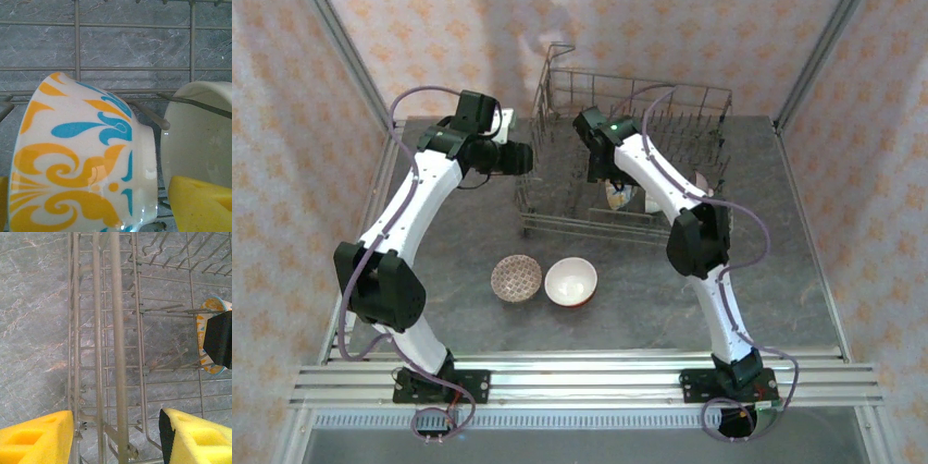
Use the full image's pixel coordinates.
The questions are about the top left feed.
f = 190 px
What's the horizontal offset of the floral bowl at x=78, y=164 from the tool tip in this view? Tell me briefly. Approximately 5mm to the left.
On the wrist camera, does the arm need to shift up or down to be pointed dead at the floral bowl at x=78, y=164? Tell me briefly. I'd say up.
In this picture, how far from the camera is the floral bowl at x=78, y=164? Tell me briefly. Maybe 74mm.
